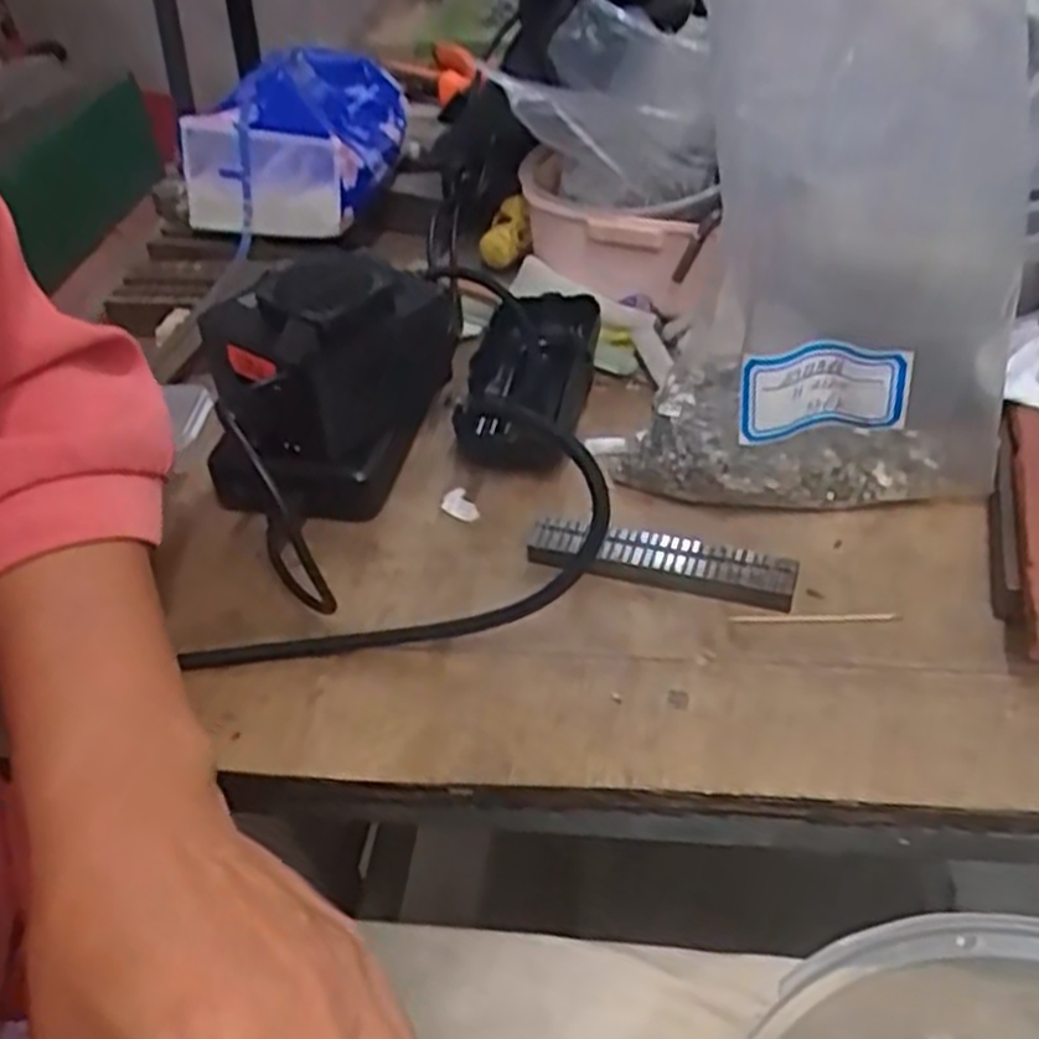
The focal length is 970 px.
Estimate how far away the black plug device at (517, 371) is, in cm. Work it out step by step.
Edges: (555, 293), (499, 470)
Actual span ≈ 8.6 cm
Span in the image = √((555 - 499)² + (470 - 293)²) = 186 px
Depth = focal length × actual span / span in the image = 970 × 8.6 / 186 = 44.8 cm
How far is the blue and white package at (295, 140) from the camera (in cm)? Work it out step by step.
Edges: (179, 133), (406, 133)
Actual span ≈ 12.6 cm
Span in the image = 406 - 179 = 227 px
Depth = focal length × actual span / span in the image = 970 × 12.6 / 227 = 53.8 cm
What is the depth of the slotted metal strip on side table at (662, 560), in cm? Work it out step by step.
Edges: (530, 534), (794, 586)
Actual span ≈ 10.0 cm
Span in the image = √((794 - 530)² + (586 - 534)²) = 269 px
Depth = focal length × actual span / span in the image = 970 × 10.0 / 269 = 36.1 cm
